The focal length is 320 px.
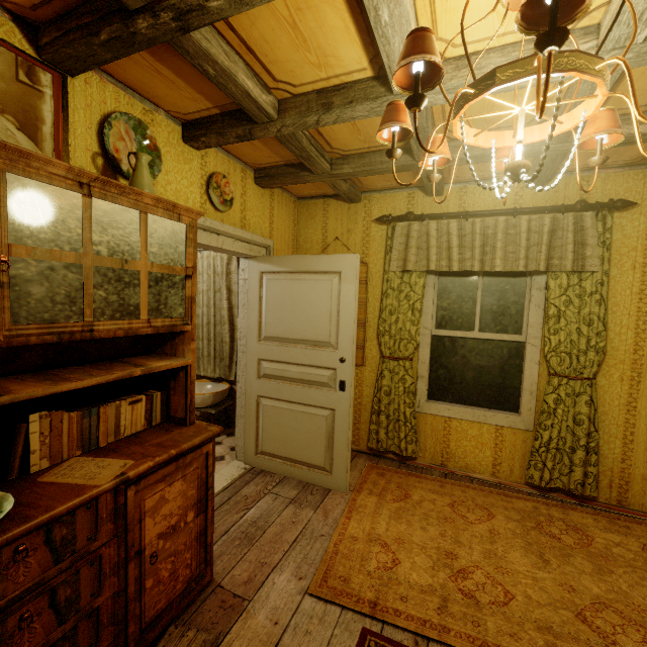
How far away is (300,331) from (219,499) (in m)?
1.59

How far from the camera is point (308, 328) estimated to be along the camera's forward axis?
9.59ft

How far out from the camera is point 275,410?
311cm

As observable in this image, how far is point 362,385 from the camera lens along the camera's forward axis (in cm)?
365

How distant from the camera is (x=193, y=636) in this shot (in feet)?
5.25

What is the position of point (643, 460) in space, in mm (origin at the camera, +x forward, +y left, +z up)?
(2707, -2677, -1146)

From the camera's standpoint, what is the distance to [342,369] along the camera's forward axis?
9.24ft

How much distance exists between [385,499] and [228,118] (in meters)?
3.18

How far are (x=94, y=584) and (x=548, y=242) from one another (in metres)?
3.65

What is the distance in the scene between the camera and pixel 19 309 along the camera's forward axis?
114cm

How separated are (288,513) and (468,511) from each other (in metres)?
1.50

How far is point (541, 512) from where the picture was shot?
2.73 meters

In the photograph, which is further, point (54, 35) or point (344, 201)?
point (344, 201)

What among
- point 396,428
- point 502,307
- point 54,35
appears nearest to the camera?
point 54,35

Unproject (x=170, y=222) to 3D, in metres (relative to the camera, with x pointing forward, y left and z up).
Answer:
(1.69, 0.80, 0.53)

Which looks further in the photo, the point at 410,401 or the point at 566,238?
the point at 410,401

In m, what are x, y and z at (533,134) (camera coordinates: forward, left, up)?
(1.33, -0.86, 0.78)

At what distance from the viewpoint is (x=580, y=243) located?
2.66 metres

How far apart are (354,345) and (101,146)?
2.14 metres

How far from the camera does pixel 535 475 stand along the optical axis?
2.93 metres

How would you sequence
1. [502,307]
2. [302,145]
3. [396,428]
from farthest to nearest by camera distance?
[396,428] → [502,307] → [302,145]

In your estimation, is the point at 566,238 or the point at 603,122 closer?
the point at 603,122

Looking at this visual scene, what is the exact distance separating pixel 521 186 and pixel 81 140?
333 centimetres
